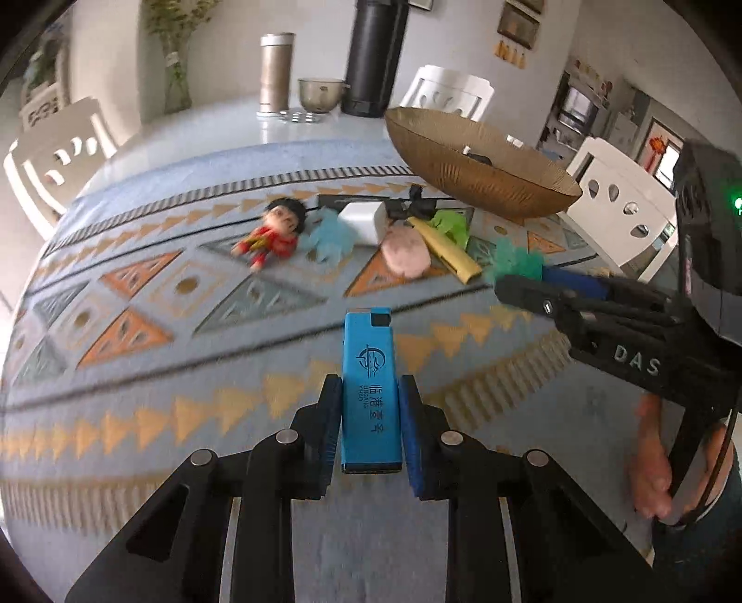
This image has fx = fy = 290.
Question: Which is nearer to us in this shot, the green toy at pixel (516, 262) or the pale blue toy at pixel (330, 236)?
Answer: That would be the green toy.

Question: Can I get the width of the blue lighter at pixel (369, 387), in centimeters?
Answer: Roughly 2.2 cm.

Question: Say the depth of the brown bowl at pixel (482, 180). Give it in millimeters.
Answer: 219 mm, roughly.

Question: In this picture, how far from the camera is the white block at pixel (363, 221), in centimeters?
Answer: Around 19.4 cm.

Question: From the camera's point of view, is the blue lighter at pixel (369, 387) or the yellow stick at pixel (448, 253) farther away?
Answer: The yellow stick is more distant.

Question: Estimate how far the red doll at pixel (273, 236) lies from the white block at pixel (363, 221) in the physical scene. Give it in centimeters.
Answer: roughly 6.4 cm

